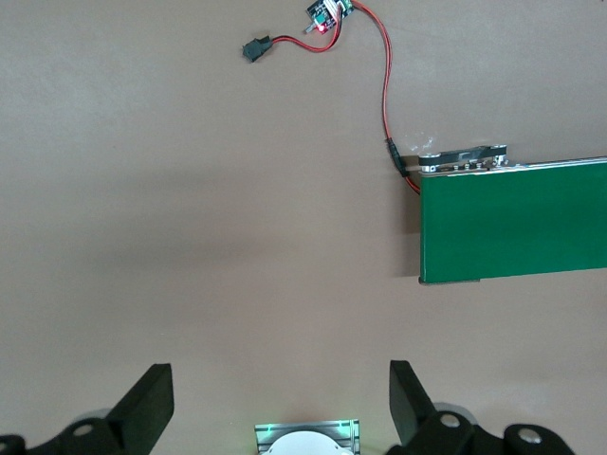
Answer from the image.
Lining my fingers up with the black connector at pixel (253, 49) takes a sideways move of 2.3 inches left.
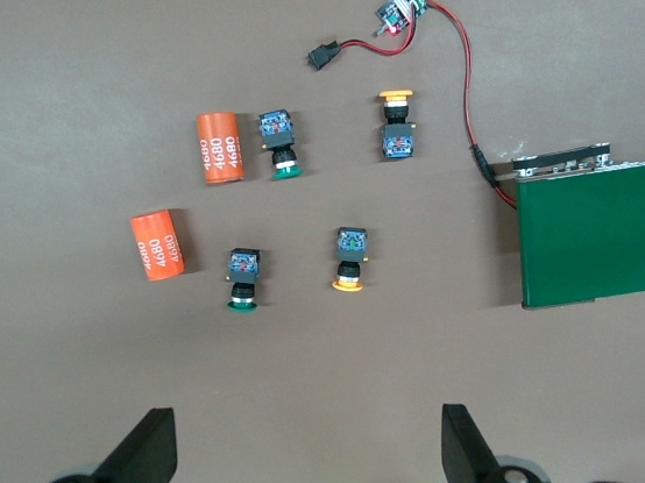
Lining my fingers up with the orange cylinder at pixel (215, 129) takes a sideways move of 5.2 inches left.
